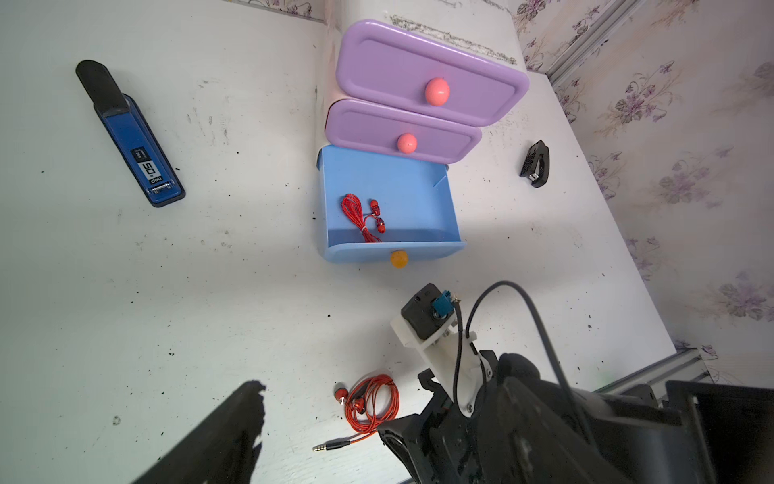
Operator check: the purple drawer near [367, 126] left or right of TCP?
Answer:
Left, that's it.
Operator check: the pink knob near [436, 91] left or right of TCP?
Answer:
Right, that's it.
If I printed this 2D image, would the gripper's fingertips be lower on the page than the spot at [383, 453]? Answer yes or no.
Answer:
No.
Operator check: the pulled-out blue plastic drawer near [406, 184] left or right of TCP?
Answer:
Right, that's it.
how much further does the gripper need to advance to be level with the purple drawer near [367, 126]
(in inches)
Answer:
Approx. 10.8 inches.
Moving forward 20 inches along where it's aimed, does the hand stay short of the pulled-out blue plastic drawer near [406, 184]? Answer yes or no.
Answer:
no
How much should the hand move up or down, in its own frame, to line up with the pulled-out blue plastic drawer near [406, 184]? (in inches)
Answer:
It's 1.6 inches down.
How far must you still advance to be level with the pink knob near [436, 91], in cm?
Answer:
23.0 centimeters in the pointing direction.
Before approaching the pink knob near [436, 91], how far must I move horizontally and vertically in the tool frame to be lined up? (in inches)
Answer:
It's 2.1 inches right and 3.5 inches up.
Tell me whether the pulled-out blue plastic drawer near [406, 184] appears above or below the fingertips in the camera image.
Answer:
In the camera image, the pulled-out blue plastic drawer near [406, 184] is above the fingertips.
